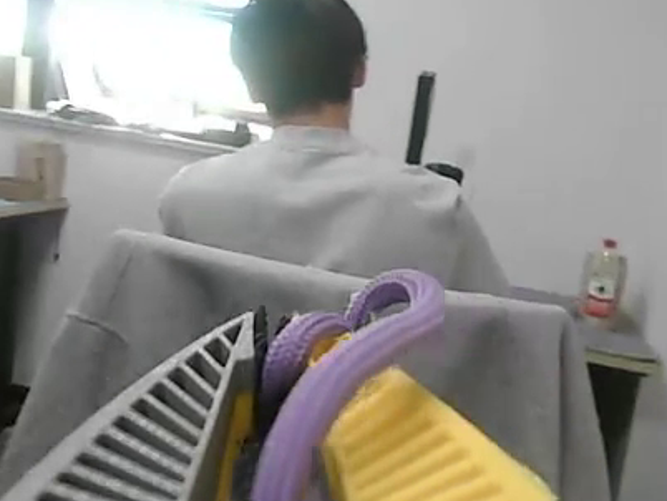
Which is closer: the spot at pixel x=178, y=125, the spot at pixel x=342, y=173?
The spot at pixel x=342, y=173.
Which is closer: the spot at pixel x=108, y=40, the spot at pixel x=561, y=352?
The spot at pixel x=561, y=352.
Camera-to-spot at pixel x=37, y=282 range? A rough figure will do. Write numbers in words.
Two hundred fifty centimetres.
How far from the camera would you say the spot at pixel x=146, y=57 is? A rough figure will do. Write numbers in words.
Two hundred thirty-nine centimetres.
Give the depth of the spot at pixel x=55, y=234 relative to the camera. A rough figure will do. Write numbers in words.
Two hundred forty-seven centimetres.
